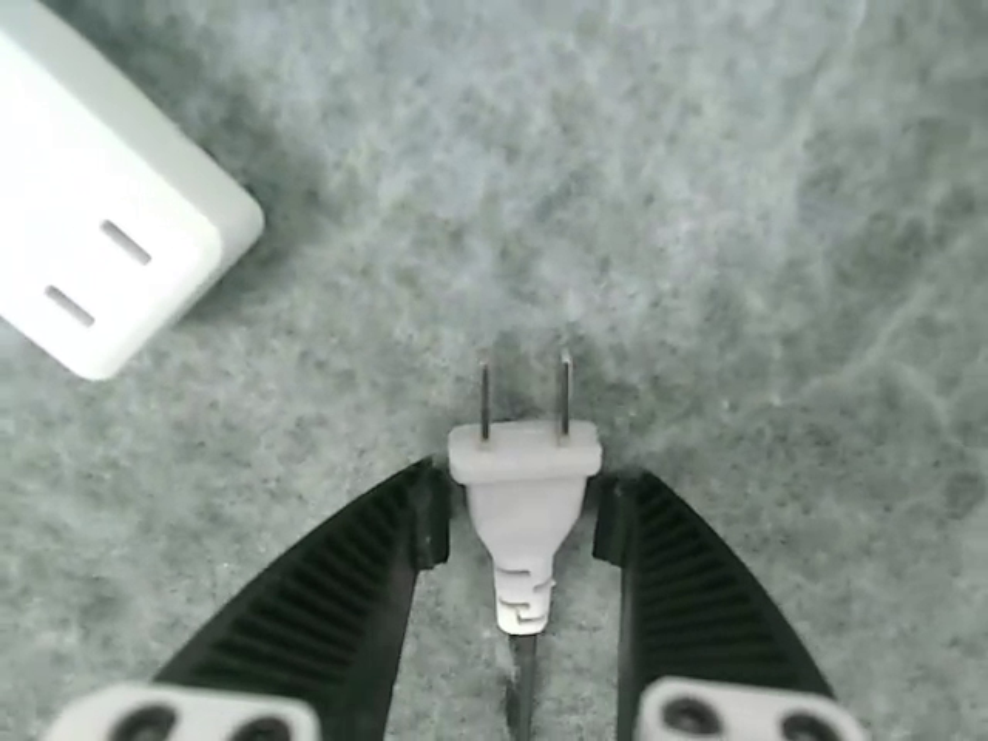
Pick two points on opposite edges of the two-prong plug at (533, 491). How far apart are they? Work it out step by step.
Actual span: about 2.2 cm
Endpoints: (469, 511), (596, 472)
Span in pixels = sqrt((596 - 469)^2 + (511 - 472)^2) = 133 px
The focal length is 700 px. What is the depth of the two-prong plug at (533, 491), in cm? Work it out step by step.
Distance = focal length * actual span / span in pixels = 700 * 2.2 / 133 = 11.6 cm
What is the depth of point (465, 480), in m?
0.12
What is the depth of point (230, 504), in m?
0.13
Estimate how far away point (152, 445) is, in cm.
12.4
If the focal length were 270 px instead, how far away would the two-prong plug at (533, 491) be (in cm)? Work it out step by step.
Distance = focal length * actual span / span in pixels = 270 * 2.2 / 133 = 4.5 cm
